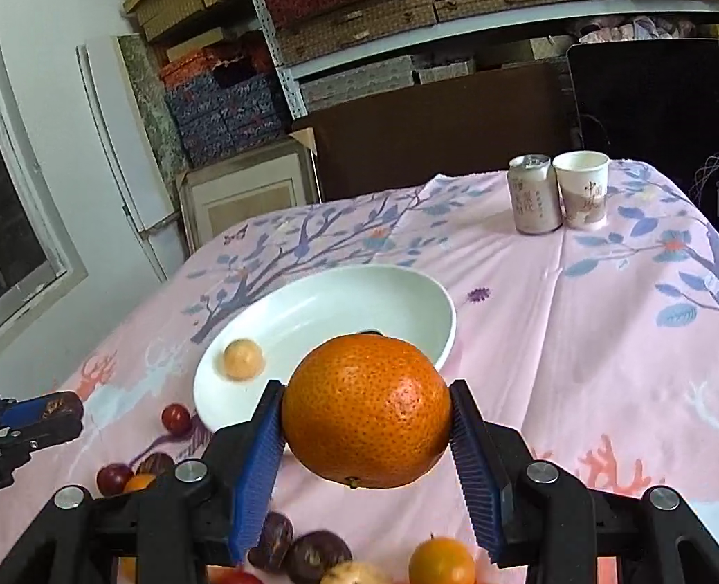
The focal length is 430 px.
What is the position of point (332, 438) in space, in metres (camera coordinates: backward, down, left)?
(-0.095, 0.034, 0.006)

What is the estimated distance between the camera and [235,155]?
1501 millimetres

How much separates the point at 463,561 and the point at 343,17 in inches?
54.57

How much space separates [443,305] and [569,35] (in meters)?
1.22

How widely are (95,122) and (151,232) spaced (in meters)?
0.52

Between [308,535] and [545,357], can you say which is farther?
[545,357]

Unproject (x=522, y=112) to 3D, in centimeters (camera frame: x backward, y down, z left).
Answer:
(-112.0, -53.1, -48.0)

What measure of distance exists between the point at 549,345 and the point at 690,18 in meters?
1.36

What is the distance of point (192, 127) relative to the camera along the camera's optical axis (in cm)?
163.8

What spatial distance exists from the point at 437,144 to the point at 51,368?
1486 mm

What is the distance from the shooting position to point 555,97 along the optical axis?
1.06 meters

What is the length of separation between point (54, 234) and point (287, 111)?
1.00m

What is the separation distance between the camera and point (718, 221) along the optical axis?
3.055 ft

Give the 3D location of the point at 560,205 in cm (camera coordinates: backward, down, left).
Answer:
(-49.6, -11.0, -25.6)

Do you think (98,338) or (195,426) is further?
(98,338)

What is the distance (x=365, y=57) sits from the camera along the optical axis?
4.137 ft

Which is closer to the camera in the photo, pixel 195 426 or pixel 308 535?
pixel 308 535

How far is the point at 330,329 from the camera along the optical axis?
0.45m

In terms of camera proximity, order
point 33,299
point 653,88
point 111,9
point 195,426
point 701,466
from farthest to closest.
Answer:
point 111,9, point 33,299, point 653,88, point 195,426, point 701,466

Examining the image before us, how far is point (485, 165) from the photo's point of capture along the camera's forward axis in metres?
1.24

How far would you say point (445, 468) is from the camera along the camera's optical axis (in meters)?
0.27

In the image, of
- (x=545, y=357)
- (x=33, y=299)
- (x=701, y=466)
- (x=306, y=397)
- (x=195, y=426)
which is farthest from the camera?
(x=33, y=299)

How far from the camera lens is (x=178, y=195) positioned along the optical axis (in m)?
1.69
